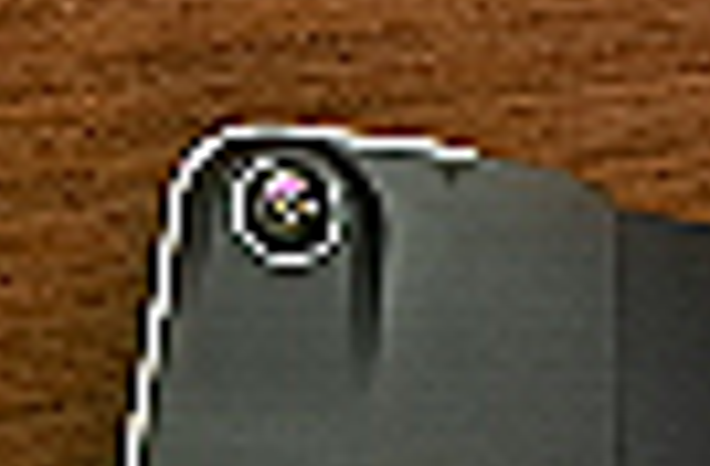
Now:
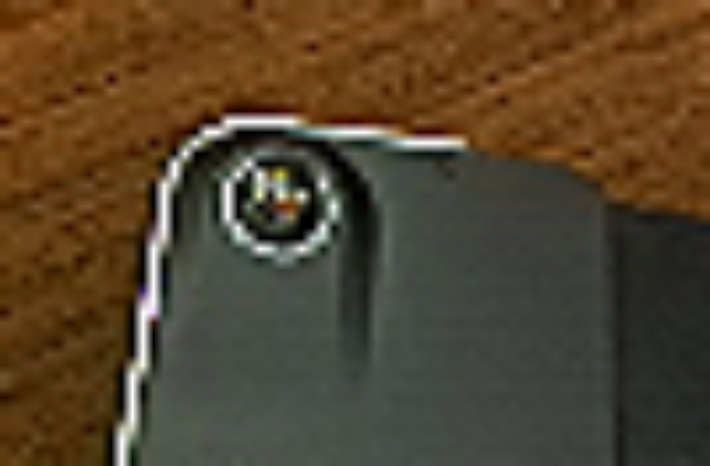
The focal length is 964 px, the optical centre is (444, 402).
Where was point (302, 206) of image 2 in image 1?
moved
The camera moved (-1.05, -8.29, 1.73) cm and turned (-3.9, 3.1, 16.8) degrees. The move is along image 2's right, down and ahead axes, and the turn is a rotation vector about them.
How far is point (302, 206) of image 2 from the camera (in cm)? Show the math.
Same point in image 1: it moved, so can't triangulate
Depth ≈ 45.3 cm
